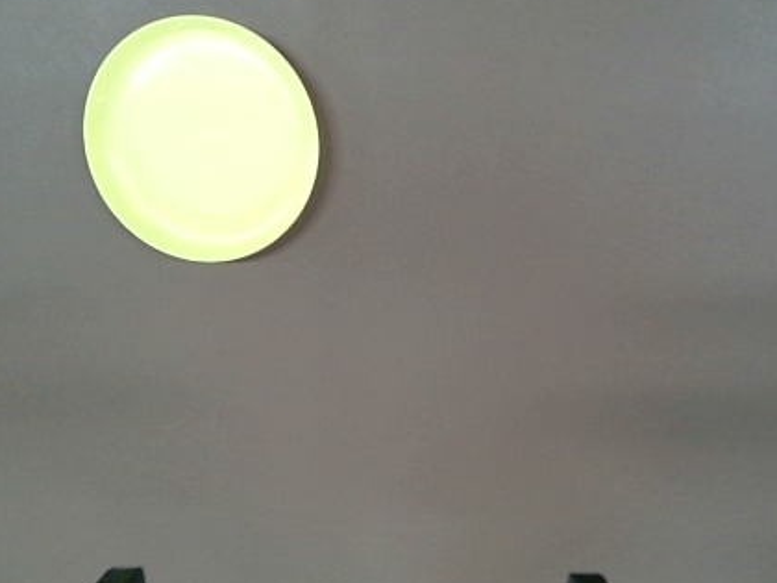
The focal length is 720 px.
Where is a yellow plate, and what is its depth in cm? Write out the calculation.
Pixel: (198, 123)
Endpoints: (201, 17), (201, 260)
Span in the image = 260 − 17 = 243 px
Physical span ≈ 18.4 cm
Distance from the camera = focal length × physical span ÷ span in the image = 720 × 18.4 ÷ 243 = 54.5 cm
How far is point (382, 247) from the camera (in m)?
0.583
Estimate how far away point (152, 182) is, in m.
0.574
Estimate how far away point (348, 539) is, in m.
0.658
